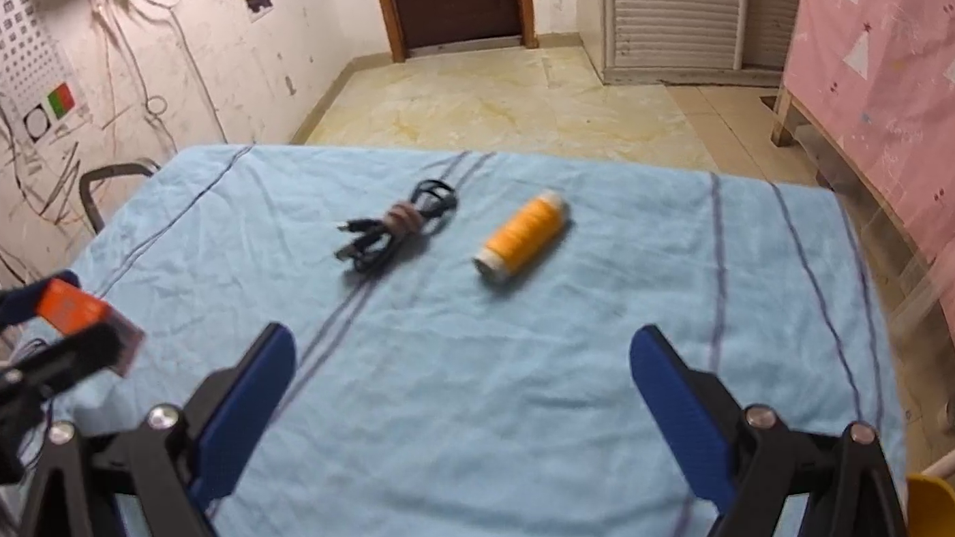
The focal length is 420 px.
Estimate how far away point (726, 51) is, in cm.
167.9
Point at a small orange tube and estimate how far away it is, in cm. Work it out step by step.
Pixel: (528, 232)
Opposite edges: (508, 221), (538, 252)
Span in the image = √((538 - 508)² + (252 - 221)²) = 43 px
True span ≈ 2.1 cm
Depth = focal length · true span / span in the image = 420 · 2.1 / 43 = 20.5 cm
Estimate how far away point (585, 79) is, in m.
1.97
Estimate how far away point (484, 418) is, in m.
0.15
